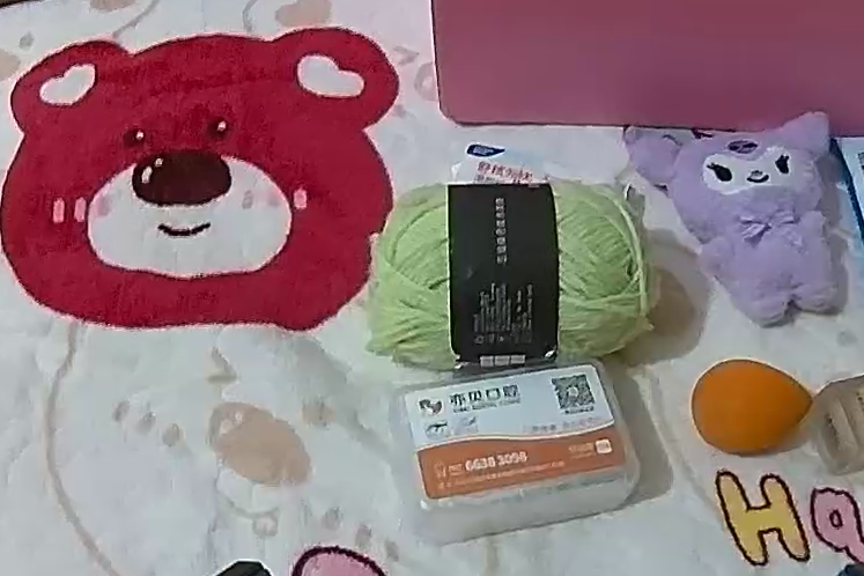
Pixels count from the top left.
Does a band rising from the image's bottom edge touch the green yarn ball before it touches the orange makeup sponge? Answer: no
Reading this photo right to left, which comes first, the purple plush toy or the green yarn ball? Answer: the purple plush toy
Cropping in from just one edge, from which edge, bottom or top, would the purple plush toy survive longer than the orange makeup sponge? Answer: bottom
Which side of the frame, left or right, would you cut away to lose the green yarn ball while keeping the purple plush toy? Answer: left
